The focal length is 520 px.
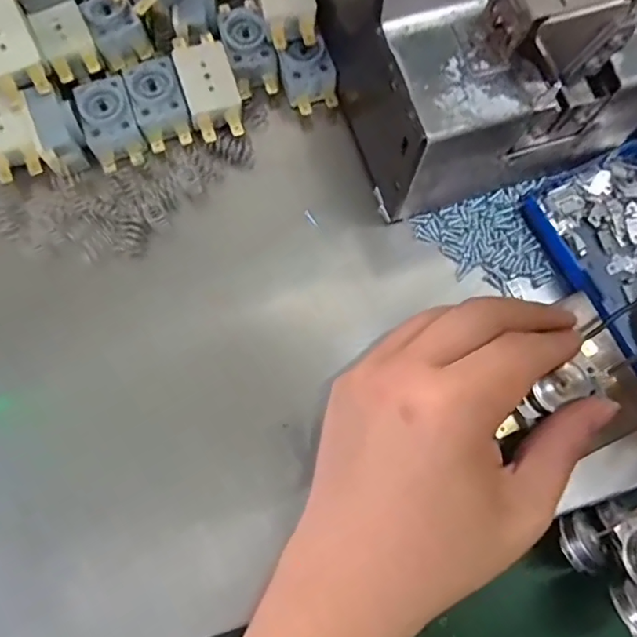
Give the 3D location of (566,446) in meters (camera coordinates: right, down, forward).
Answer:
(0.095, 0.049, 0.202)

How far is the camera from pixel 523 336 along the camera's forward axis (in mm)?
199

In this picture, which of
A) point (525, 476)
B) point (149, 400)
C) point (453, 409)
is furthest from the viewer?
point (149, 400)

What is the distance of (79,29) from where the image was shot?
0.899 feet

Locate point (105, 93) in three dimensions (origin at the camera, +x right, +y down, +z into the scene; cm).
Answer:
(-10.9, -11.5, 26.8)

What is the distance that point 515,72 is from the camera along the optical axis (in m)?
0.206

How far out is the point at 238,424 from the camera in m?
0.451

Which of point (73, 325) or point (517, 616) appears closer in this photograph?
point (517, 616)

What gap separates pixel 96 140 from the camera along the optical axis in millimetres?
265

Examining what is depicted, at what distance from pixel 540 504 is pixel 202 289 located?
324 mm

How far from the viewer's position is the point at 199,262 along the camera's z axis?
17.33 inches

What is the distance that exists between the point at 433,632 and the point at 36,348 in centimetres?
29.5

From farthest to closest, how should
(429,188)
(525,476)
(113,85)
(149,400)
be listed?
(149,400), (113,85), (429,188), (525,476)

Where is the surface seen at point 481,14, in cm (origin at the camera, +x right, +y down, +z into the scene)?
(6.5, -12.1, 20.9)

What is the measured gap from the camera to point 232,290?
454mm

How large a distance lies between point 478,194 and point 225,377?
264mm

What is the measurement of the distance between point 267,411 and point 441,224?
0.829ft

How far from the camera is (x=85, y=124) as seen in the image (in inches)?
10.44

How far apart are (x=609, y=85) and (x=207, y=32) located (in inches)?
7.80

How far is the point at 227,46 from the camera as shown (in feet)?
0.911

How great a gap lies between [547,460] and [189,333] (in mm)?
308

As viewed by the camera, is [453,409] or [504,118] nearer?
[453,409]

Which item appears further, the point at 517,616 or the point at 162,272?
the point at 162,272
